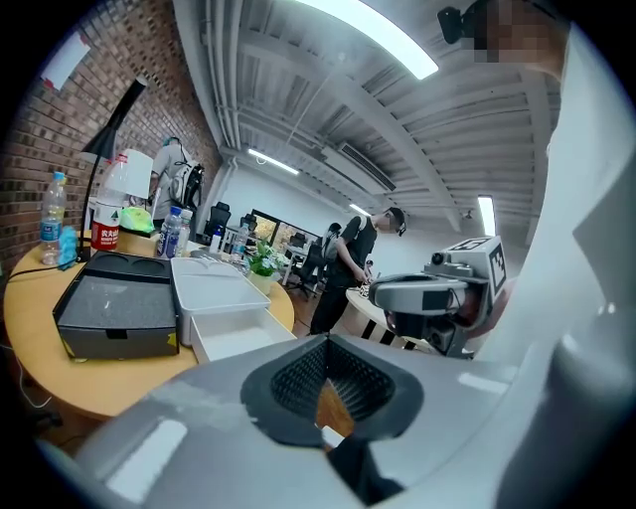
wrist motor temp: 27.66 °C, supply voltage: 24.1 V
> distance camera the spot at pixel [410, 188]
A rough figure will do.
I'd estimate 2.7 m.
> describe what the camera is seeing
A fisheye view over a gripper shows a round wooden table with a black box, white containers, bottles and a plant, with people standing in a workspace behind it.
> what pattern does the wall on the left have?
Brick pattern
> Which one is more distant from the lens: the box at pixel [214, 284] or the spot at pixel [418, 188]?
The spot at pixel [418, 188] is further.
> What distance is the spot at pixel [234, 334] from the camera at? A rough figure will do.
Close to 0.3 m.
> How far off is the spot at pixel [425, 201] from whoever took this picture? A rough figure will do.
It's 2.8 m away.
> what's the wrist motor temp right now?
The wrist motor temperature is 27.66 °C.
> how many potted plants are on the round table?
One
